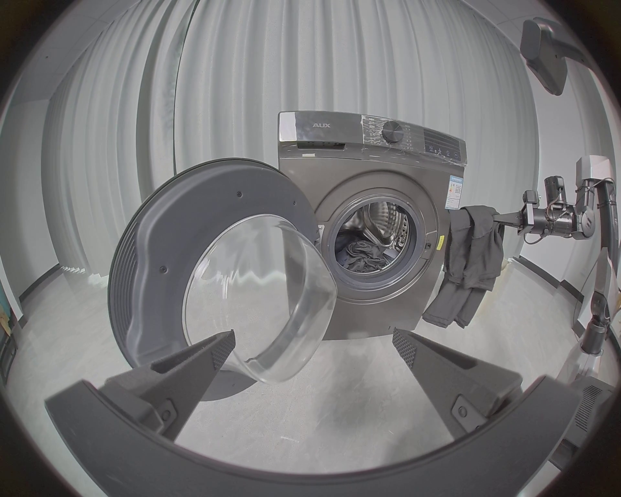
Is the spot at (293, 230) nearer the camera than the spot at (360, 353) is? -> yes
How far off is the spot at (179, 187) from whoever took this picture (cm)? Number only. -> 14.0
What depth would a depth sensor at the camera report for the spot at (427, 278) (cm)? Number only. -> 55.7
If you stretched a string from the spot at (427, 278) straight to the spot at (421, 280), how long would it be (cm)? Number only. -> 3.0
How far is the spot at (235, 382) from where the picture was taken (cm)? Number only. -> 23.6
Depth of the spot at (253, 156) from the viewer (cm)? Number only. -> 82.8
